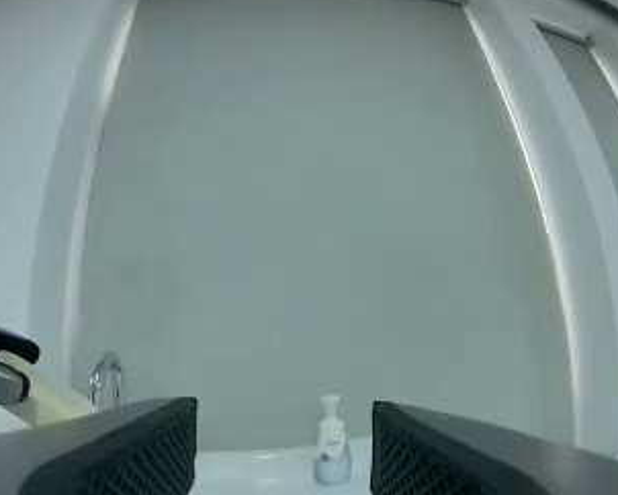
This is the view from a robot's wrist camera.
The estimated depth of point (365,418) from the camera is 28.0 inches.
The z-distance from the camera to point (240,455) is 20.5 inches.
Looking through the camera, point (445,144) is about 39.1 inches away.
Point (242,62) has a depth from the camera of 38.7 inches.
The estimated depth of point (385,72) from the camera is 41.5 inches.
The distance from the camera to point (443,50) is 45.3 inches.
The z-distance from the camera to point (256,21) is 41.5 inches.
